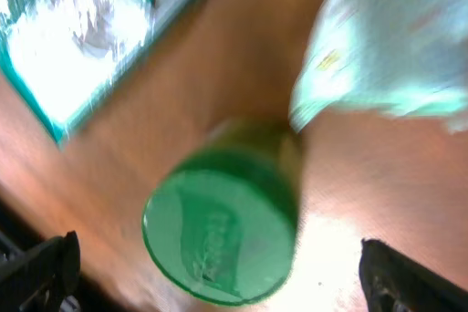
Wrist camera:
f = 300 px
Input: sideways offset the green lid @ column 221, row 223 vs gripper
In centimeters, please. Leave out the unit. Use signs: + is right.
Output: 0.4
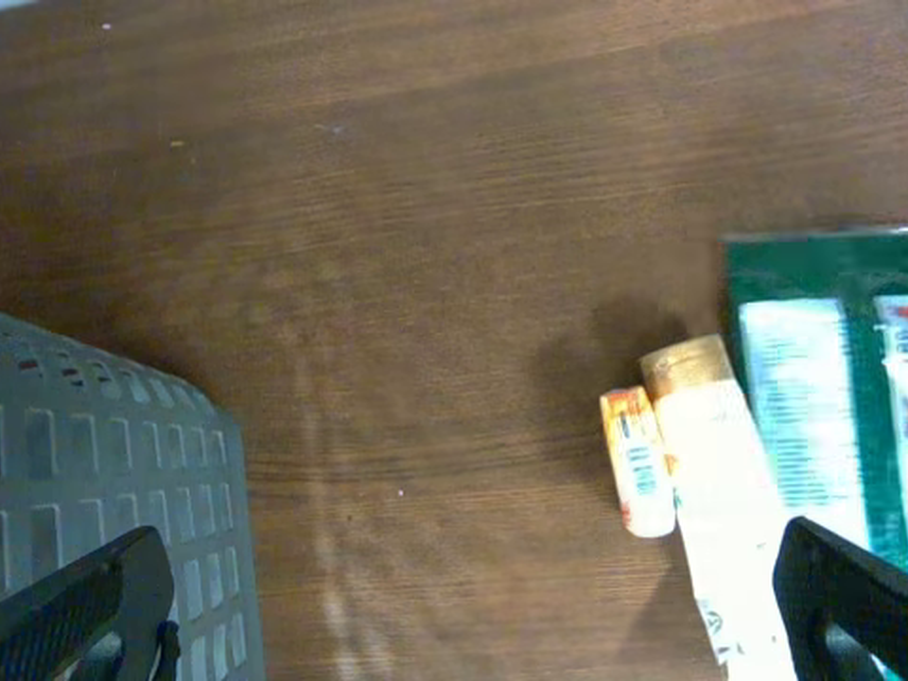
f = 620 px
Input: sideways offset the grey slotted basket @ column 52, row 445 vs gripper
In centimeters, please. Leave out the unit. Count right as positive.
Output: -15.7
